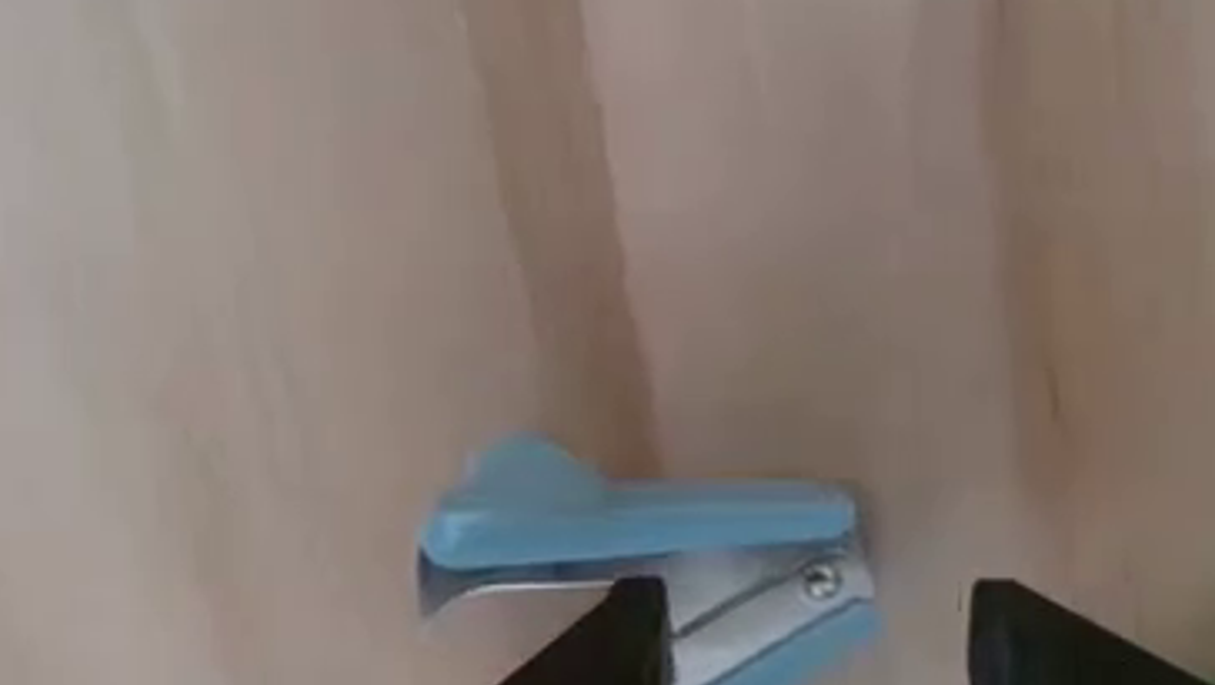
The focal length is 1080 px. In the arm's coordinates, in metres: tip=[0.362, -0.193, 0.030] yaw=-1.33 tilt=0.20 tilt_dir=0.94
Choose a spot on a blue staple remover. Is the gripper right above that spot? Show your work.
Blue staple remover: pixel (649, 546)
Where the gripper would land: (840, 555)
Gap right in the picture ~ -0.022 m
Gap up in the picture ~ 0.004 m
Picture right, in the arm's axes = (cos(yaw), sin(yaw)) = (cos(-1.33), sin(-1.33)) = (0.238, -0.971)
Picture up, in the arm's axes = (-sin(yaw), cos(yaw)) = (0.971, 0.238)
Move = gap right * picture right + gap up * picture up = -0.022 * (0.238, -0.971) + 0.004 * (0.971, 0.238) = (-0.001, 0.022) m
New position = tip + move = (0.362, -0.193) + (-0.001, 0.022) = (0.361, -0.171) m
Length of the move = sqrt((-0.001)**2 + 0.022**2) = 0.022 m
Lined up (within 0.02 m)? 0.022 >= 0.02, so no
